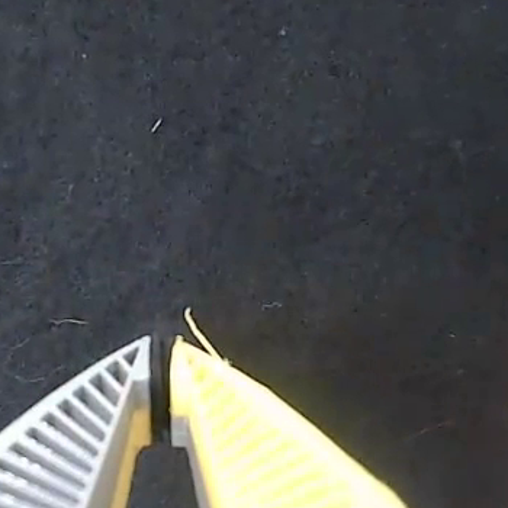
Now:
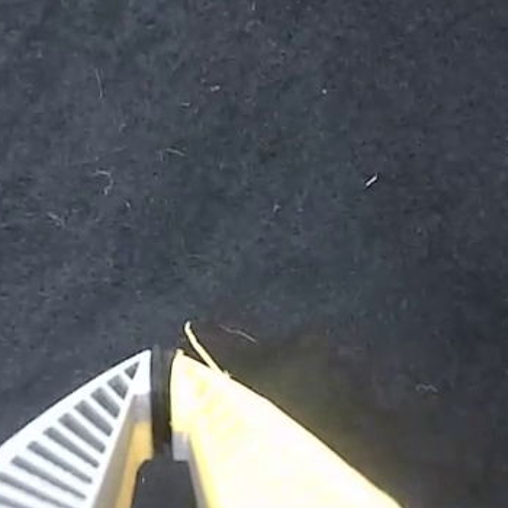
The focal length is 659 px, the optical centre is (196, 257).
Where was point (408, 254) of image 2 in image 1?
[217, 180]
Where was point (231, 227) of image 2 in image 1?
[36, 220]
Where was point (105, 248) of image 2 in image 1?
out of view
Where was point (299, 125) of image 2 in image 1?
[71, 97]
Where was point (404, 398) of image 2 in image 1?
[256, 320]
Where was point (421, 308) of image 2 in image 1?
[246, 227]
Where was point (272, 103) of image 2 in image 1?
[38, 86]
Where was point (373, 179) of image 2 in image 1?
[160, 121]
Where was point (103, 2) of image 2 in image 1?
out of view
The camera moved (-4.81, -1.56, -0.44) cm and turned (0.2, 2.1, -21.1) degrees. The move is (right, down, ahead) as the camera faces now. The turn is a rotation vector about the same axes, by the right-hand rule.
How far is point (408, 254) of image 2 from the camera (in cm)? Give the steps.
Same point in image 1: (217, 180)
Lens distortion: small
Without the rotation = (217, 180) rotated by (-0.2, -2.1, 21.1) degrees = (219, 191)
Parallax in x = 219 − 408 = -189 px
Pixels from centre = 219 − 196 = 23 px
Depth = (focal length × move right − pixels from centre × move ahead) ÷ parallax = (659 × (-4.81) − 23 × (-0.44)) ÷ (-189) = (-3169.79 − (-10.12)) ÷ (-189) = -3159.67 ÷ (-189) = 16.7 cm
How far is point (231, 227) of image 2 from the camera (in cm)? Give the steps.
Same point in image 1: (36, 220)
Lens distortion: small
Without the rotation = (36, 220) rotated by (-0.2, -2.1, 21.1) degrees = (35, 162)
Parallax in x = 35 − 231 = -196 px
Pixels from centre = 35 − 196 = -161 px
Depth = (focal length × move right − pixels from centre × move ahead) ÷ parallax = (659 × (-4.81) − (-161) × (-0.44)) ÷ (-196) = (-3169.79 − 70.84) ÷ (-196) = -3240.63 ÷ (-196) = 16.5 cm
